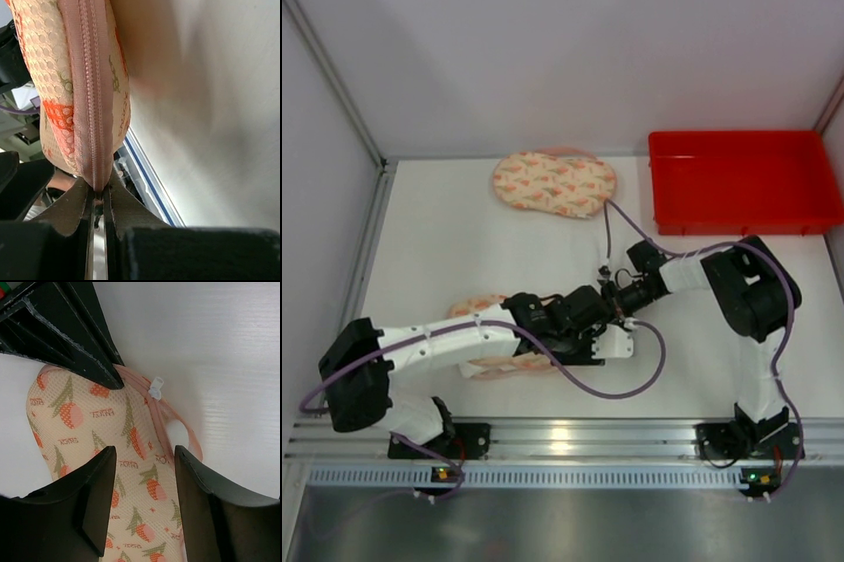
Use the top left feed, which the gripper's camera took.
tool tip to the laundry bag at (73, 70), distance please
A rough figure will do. Approximately 7 cm
